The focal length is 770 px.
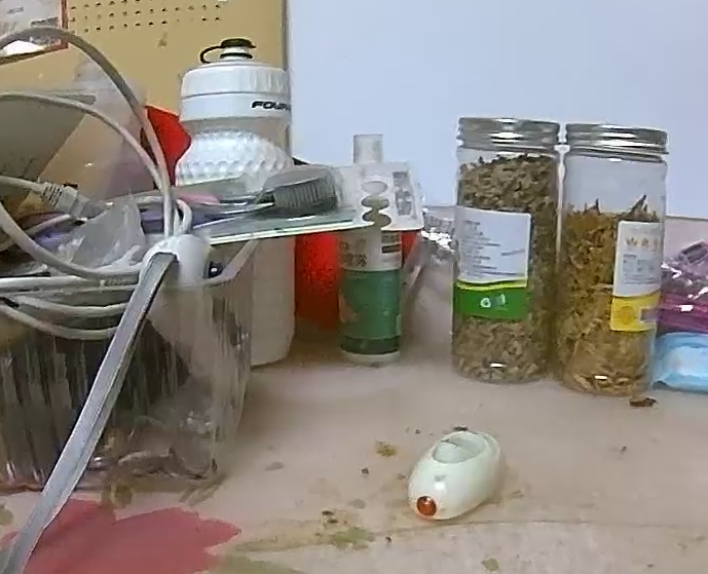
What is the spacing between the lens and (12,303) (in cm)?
27.7

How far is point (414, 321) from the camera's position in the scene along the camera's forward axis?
498mm

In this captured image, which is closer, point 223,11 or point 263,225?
point 263,225

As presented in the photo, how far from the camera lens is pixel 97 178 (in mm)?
438

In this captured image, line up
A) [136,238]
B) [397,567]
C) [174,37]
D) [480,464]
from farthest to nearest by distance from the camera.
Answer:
[174,37] → [136,238] → [480,464] → [397,567]

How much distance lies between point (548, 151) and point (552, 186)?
19 mm

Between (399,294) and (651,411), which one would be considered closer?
(651,411)

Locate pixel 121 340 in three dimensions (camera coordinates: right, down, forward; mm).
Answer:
(-78, 16, 251)

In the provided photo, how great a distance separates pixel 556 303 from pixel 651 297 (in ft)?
0.182

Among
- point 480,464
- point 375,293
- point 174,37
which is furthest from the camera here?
point 174,37

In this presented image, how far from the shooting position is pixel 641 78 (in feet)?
1.832

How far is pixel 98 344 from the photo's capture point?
29.0 cm

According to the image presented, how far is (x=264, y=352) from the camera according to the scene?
17.78 inches

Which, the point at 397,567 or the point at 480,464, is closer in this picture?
the point at 397,567

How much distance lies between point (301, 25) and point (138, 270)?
35.1cm

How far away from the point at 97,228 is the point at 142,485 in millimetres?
120

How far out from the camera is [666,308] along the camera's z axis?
0.461m

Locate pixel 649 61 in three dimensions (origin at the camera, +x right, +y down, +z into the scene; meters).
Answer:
(0.227, -0.187, 0.556)

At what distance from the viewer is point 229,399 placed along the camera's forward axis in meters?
0.335

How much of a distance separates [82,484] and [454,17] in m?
0.431

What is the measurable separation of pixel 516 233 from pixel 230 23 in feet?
0.920

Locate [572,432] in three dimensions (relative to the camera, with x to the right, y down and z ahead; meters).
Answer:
(0.105, 0.067, 0.352)

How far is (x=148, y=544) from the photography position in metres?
0.251
